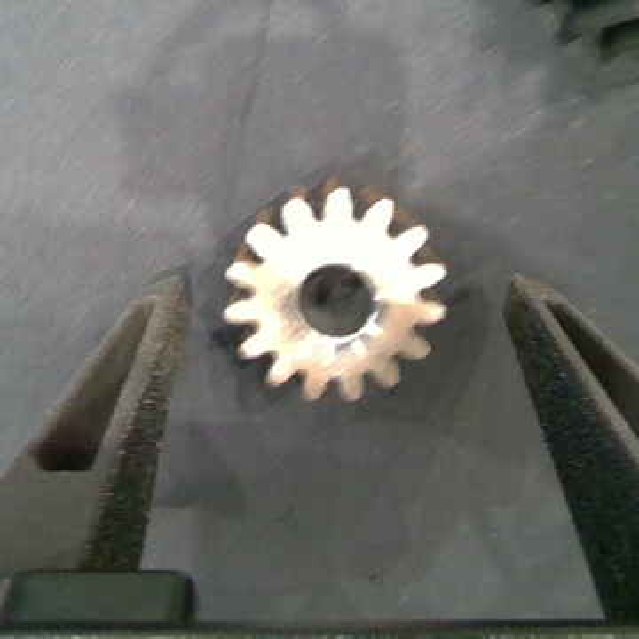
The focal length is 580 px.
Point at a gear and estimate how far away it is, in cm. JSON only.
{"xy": [338, 247], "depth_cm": 10.7}
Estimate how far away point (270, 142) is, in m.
0.124
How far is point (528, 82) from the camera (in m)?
0.120
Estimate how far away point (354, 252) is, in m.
0.107
